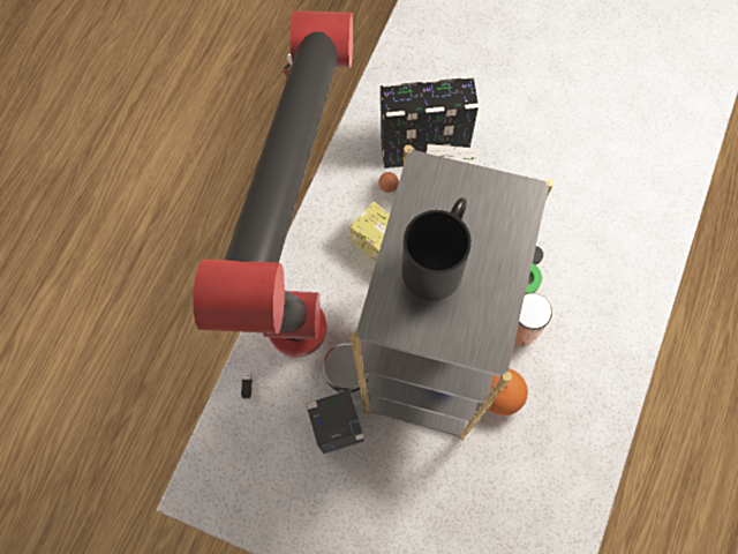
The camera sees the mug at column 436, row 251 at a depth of 3 ft.
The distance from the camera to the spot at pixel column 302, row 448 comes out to 4 ft.
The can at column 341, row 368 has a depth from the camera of 5 ft.
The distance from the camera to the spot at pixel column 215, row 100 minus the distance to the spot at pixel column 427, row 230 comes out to 5 ft.
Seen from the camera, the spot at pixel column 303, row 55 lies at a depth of 4 ft.
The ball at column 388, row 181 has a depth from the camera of 5 ft.
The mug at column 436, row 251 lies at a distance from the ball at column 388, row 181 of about 2 ft.
